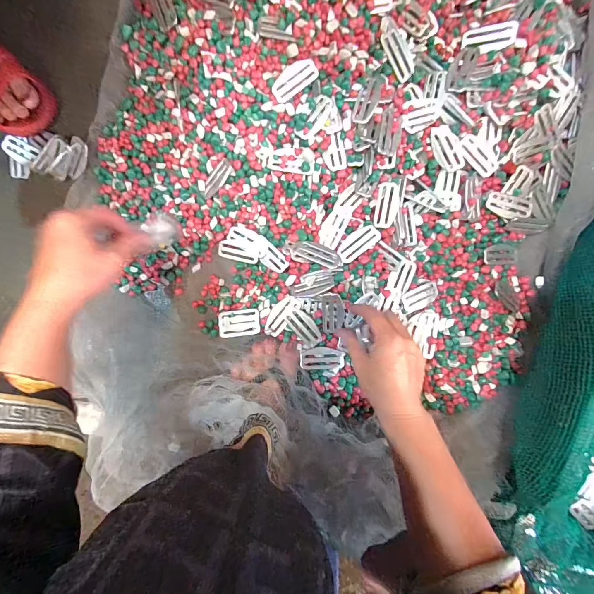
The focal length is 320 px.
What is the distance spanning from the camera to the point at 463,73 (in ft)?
1.321

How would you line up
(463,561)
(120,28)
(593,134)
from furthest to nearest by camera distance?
(120,28) → (593,134) → (463,561)

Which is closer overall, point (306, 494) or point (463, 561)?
point (463, 561)

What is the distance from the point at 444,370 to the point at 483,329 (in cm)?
7.5

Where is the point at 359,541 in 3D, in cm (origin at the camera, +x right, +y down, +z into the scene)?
(7.5, 29.3, 38.7)

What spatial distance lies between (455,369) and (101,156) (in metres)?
0.569

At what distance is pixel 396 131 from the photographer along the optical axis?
0.411 metres

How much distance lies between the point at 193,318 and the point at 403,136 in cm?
37.9

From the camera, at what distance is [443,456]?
12.06 inches

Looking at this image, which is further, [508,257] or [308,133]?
[508,257]

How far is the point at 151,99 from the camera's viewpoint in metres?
0.429

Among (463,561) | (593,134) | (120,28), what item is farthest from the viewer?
(120,28)

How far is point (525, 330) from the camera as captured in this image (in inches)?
17.65

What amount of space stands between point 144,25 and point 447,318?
557 mm

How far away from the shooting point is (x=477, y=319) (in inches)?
17.00

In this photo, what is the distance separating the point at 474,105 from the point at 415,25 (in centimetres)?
12.3

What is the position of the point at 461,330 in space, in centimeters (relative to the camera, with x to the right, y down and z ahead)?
(22.1, 4.5, 43.5)

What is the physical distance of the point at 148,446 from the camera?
0.459 metres

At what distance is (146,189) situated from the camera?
0.450 meters

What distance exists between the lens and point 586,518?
40.2 cm

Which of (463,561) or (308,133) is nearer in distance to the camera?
(463,561)

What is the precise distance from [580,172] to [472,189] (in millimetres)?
130

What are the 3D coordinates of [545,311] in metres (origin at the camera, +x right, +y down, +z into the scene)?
(0.330, 0.019, 0.429)
